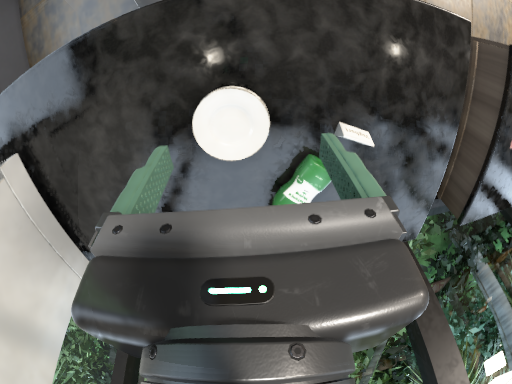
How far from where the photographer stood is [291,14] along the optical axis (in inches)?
12.13

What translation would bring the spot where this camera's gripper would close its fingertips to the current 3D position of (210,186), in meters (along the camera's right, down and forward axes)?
(-0.098, 0.018, 0.361)

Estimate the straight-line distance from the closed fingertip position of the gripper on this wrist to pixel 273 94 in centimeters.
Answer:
28.8

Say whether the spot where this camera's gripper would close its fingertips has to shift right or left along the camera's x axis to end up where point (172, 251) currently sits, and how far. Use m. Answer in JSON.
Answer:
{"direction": "left", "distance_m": 0.017}

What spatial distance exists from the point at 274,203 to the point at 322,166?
0.458 ft

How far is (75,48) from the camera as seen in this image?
294mm

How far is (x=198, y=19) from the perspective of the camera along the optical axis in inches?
12.05

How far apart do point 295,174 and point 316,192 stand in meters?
0.063

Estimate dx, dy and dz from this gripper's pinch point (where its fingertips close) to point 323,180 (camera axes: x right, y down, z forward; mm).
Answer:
(151, 6, 304)

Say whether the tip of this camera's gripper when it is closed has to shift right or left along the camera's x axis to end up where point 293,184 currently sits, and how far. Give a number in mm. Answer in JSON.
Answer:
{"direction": "right", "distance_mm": 89}

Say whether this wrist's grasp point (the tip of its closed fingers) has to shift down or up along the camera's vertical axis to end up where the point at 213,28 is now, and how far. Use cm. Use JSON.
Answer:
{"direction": "up", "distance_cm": 25.4}

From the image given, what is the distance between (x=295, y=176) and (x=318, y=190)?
6.0cm

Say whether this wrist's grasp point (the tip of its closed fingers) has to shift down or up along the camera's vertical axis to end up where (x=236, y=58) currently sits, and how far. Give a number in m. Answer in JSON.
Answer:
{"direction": "up", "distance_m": 0.208}

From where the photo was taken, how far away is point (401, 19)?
29.4 centimetres

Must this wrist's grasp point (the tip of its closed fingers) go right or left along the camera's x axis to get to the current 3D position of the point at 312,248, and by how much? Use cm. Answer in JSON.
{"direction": "right", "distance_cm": 2.5}

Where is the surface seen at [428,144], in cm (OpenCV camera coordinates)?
(45.6, -12.6, 47.0)

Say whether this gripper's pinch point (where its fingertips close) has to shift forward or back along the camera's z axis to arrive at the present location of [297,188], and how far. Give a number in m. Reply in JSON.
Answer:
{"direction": "forward", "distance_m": 0.321}

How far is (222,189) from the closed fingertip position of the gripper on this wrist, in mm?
375

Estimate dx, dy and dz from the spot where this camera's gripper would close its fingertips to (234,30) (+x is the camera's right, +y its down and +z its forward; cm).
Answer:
(-2.9, -25.0, 16.3)

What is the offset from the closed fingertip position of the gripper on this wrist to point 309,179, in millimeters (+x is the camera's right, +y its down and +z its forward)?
(120, 4, 302)
